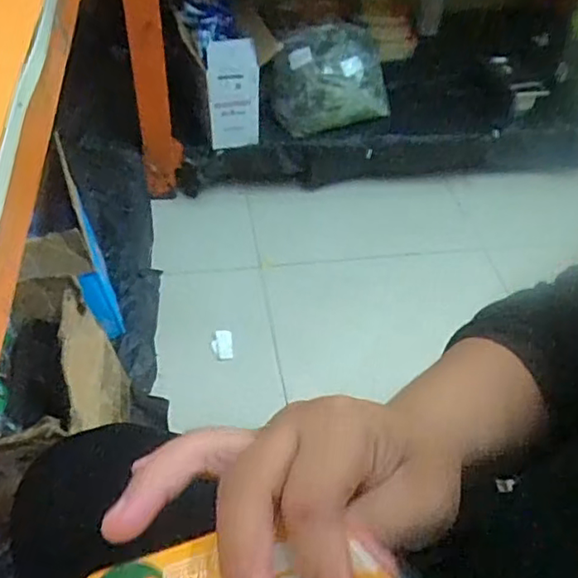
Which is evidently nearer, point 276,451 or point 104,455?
point 276,451

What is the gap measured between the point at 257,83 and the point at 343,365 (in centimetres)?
78.4

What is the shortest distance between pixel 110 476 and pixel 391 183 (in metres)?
1.13

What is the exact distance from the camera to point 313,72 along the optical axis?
152.0 centimetres

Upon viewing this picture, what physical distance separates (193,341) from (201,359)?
5.5 centimetres

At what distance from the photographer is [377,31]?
1.59 m

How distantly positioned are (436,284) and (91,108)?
987 mm

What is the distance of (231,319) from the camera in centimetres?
155.1

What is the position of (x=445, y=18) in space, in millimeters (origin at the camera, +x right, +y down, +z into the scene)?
(437, -753, 1699)

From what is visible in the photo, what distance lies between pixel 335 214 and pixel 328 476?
143.1 cm

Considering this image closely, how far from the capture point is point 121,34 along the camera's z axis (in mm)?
1319

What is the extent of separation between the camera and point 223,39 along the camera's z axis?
1.39 metres

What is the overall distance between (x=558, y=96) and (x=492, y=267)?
1.526 feet

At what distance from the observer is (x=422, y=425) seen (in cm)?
25.8

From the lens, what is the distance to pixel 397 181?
1.67 metres

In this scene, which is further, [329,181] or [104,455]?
[329,181]

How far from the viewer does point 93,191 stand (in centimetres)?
136.3

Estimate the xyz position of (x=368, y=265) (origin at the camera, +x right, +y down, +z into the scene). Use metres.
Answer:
(0.200, -0.059, 1.531)

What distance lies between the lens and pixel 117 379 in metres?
1.01

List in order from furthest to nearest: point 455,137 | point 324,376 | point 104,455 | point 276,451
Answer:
point 324,376 → point 455,137 → point 104,455 → point 276,451

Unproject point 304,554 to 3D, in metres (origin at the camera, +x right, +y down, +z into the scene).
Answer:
(0.005, 0.081, 0.187)

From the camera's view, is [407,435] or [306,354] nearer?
[407,435]

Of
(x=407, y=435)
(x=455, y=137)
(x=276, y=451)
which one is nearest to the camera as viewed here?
(x=276, y=451)
